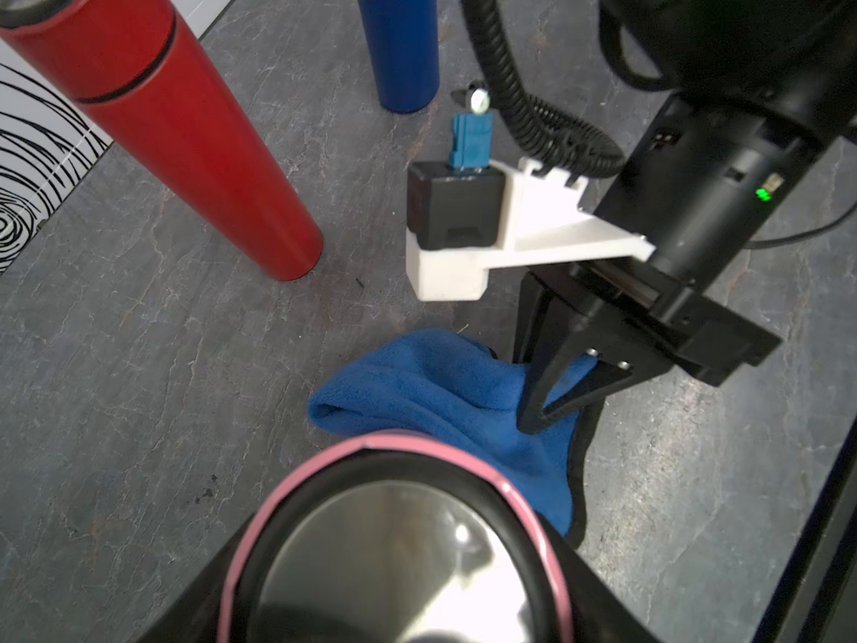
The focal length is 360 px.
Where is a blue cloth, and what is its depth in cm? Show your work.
Pixel: (438, 384)
Opposite edges: (350, 364), (567, 458)
Apparent span = √((567 - 350)² + (458 - 364)²) = 236 px
Actual span ≈ 13.3 cm
Distance from the camera = focal length × actual span / apparent span = 360 × 13.3 / 236 = 20.3 cm
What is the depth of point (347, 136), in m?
0.37
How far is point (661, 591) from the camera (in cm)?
23.4
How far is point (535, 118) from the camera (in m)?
0.12
